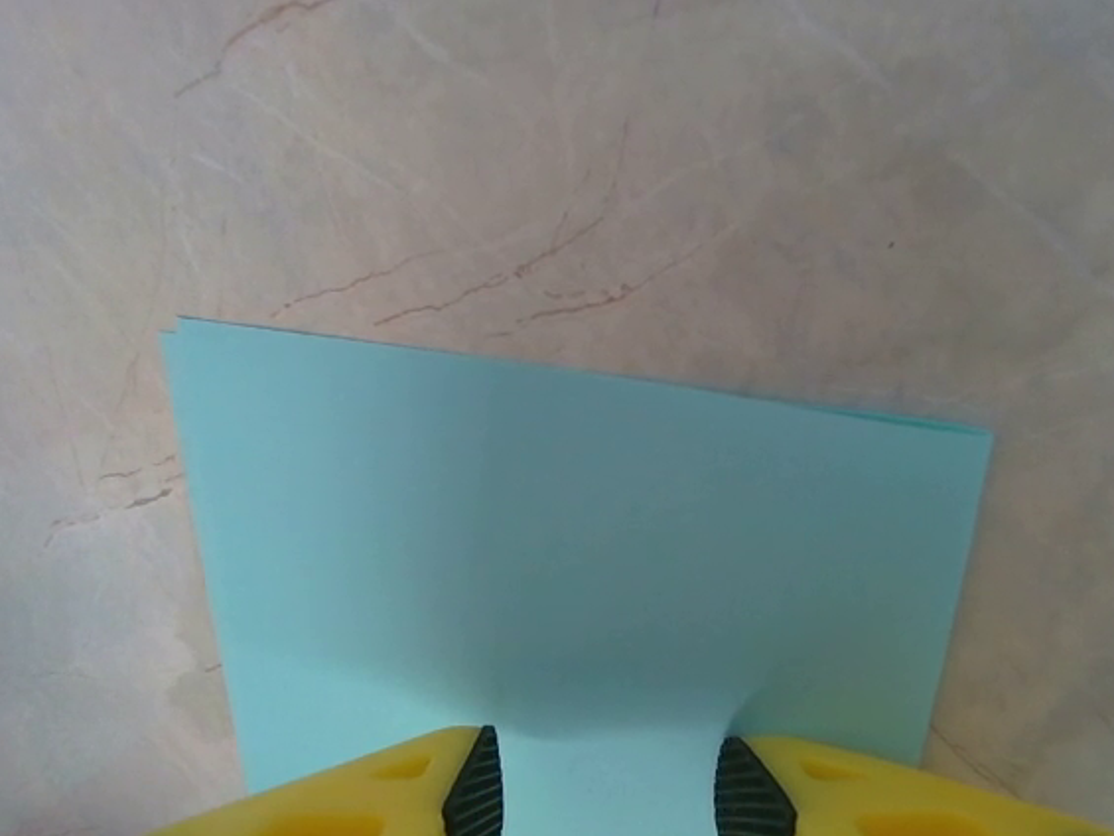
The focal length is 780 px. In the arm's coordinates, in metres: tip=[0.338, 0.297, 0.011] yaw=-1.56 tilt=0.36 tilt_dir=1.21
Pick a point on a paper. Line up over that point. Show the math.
Paper: at (557, 557)
Where the gripper would land: (624, 750)
Error right in the image ≈ -0.008 m
Error up in the image ≈ 0.025 m
Image right, in the arm's axes = (cos(yaw), sin(yaw)) = (cos(-1.56), sin(-1.56)) = (0.011, -1.000)
Image up, in the arm's axes = (-sin(yaw), cos(yaw)) = (1.000, 0.011)
Move = error right * image right + error up * image up = -0.008 * (0.011, -1.000) + 0.025 * (1.000, 0.011) = (0.025, 0.008) m
Goal = tip + move = (0.338, 0.297) + (0.025, 0.008) = (0.363, 0.305) m
Length of the move = sqrt(0.025^2 + 0.008^2) = 0.026 m
Lined up before moving (within 0.02 m)? 0.026 >= 0.02, so no
